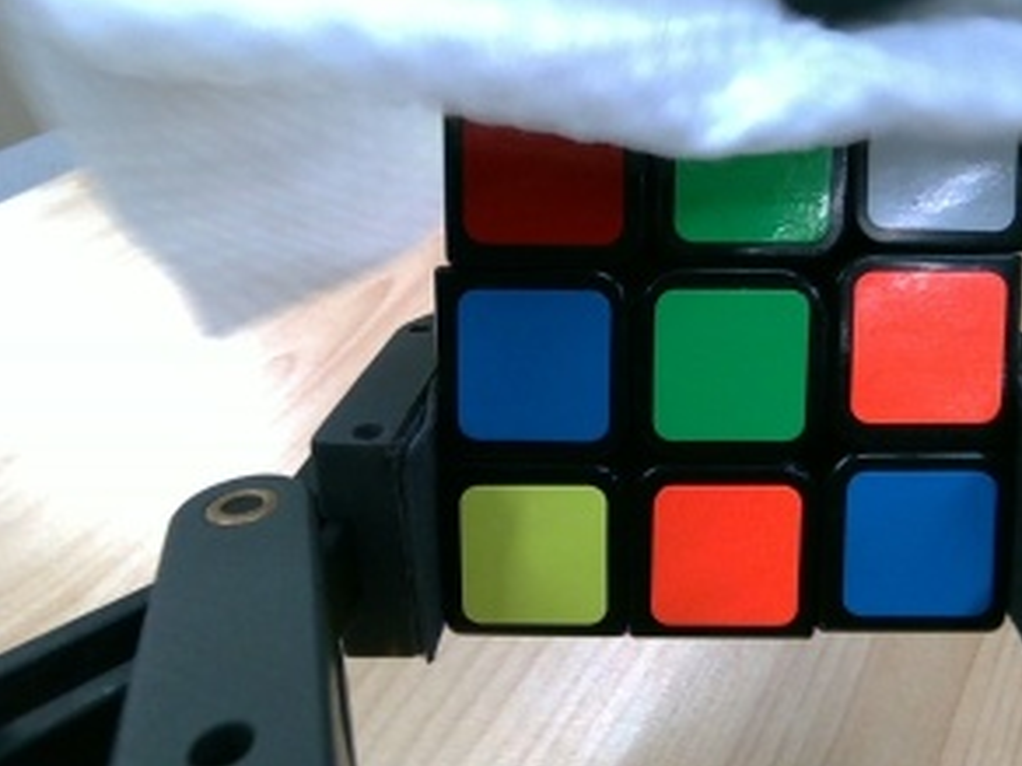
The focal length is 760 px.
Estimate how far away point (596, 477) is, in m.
0.083
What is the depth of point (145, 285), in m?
0.317
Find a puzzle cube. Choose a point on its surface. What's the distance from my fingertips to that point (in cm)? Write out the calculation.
Where the fingertips would meet: pixel (690, 363), depth ≈ 11.2 cm
Puzzle cube: pixel (729, 383), depth ≈ 8.1 cm
Ahead = object depth - fingertip depth = 8.1 - 11.2 = -3.1 cm
Right of the fingertips ≈ 0.2 cm
Down from the fingertips ≈ 0.2 cm
Total distance = sqrt(ahead^2 + right^2 + down^2) = sqrt((-3.1)^2 + 0.2^2 + 0.2^2) = 3.1 cm
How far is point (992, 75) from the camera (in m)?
0.072
